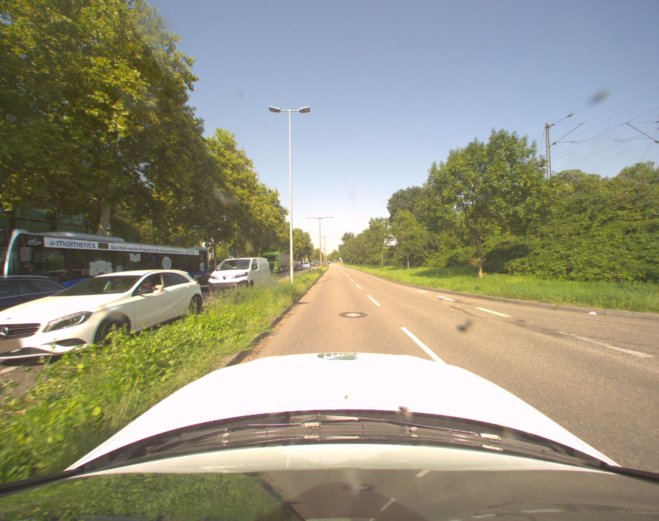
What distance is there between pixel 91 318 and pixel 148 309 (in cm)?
112

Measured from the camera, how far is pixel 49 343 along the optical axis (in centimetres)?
378

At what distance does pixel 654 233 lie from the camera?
38.3 ft

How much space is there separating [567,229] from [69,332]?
72.8ft

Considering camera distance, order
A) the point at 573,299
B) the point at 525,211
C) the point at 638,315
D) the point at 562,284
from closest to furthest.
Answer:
the point at 638,315, the point at 573,299, the point at 562,284, the point at 525,211

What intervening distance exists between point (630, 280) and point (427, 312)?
888 centimetres

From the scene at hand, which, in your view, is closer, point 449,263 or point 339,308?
point 339,308

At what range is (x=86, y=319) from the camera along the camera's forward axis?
4150mm

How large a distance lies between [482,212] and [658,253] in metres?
6.53

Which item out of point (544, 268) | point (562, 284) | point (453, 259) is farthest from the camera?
point (453, 259)

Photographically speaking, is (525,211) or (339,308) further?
(525,211)

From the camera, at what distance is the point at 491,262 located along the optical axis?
18445 millimetres

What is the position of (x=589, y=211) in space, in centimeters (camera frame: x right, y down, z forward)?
(1613, -298, 1555)

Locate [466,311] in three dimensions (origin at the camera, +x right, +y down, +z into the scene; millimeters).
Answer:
(4239, 1658, 7880)

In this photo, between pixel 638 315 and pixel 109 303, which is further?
pixel 638 315

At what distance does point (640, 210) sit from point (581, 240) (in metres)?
3.71

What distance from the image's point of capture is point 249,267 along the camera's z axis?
1323 cm

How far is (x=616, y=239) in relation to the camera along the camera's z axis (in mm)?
12236

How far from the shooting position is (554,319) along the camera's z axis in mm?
6446

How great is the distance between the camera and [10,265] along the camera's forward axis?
7.50 meters

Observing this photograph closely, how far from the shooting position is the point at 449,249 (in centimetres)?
2768

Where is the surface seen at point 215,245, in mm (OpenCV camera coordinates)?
(-14294, -1563, 29613)

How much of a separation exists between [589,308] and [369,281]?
49.3ft
